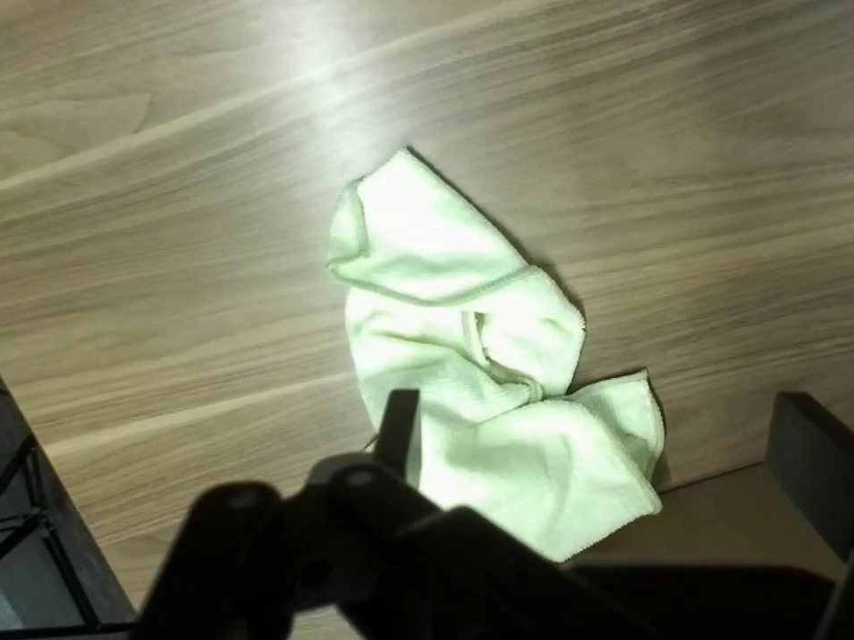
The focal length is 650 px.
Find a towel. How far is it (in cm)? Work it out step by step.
Position in the image: (465, 327)
Edges: (331, 229), (624, 524)
Size in the image = sqrt((624 - 331)**2 + (524 - 229)**2) = 416 px
Physical size ~ 24.7 cm
Depth = focal length * physical size / size in the image = 650 * 24.7 / 416 = 38.6 cm
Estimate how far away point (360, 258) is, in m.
0.364
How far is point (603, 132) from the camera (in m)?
0.361
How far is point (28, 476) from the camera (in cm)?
128.1
